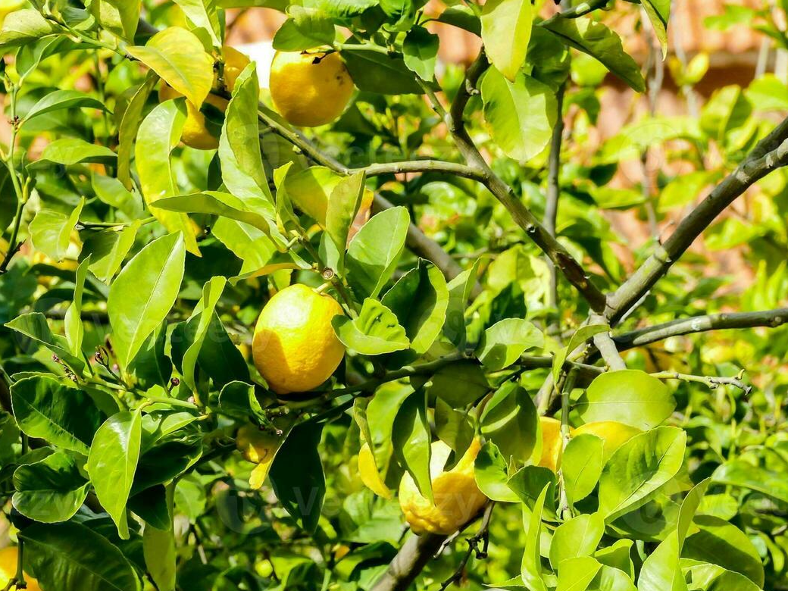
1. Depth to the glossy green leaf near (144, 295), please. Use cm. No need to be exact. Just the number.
103
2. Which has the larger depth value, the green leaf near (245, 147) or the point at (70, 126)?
point at (70, 126)
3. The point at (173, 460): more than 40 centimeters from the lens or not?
Yes
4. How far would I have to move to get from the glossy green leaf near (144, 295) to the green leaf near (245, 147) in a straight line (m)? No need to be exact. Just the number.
0.12
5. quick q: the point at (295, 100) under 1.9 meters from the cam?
Yes
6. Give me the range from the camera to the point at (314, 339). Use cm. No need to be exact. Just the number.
104
